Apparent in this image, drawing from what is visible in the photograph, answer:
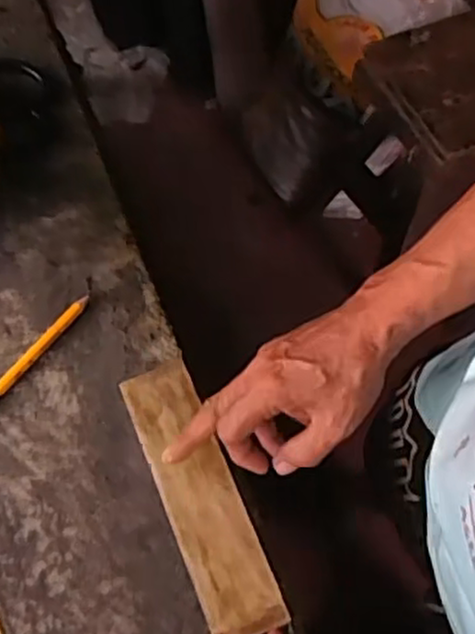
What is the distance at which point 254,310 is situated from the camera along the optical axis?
1.233 m

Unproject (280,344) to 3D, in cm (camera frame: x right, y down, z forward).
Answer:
(2.8, 1.7, 47.4)

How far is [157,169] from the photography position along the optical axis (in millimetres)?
1460

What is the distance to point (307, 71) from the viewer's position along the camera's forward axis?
1179 mm

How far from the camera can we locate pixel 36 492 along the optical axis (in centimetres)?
51.4

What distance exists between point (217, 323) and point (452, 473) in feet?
2.757

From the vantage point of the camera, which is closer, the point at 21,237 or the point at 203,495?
the point at 203,495

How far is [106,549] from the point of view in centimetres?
50.3

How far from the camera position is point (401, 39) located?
96.2cm

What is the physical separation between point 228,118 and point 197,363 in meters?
0.786

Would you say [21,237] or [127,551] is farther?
[21,237]

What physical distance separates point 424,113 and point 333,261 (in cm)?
52.3

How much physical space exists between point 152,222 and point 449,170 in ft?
1.942

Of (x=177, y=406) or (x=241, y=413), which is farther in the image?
(x=177, y=406)

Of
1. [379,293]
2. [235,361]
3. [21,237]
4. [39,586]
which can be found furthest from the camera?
[235,361]

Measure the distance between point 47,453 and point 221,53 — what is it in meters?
1.315

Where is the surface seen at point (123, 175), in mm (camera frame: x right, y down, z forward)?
(-233, -289, 1403)

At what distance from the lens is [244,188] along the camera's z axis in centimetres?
153.6

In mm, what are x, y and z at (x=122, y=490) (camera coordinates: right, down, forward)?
(-82, 121, 512)

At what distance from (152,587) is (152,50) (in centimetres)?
142.2

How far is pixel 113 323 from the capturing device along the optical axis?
0.558 metres

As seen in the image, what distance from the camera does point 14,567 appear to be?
1.630 ft

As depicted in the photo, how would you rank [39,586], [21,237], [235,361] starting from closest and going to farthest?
[39,586] < [21,237] < [235,361]
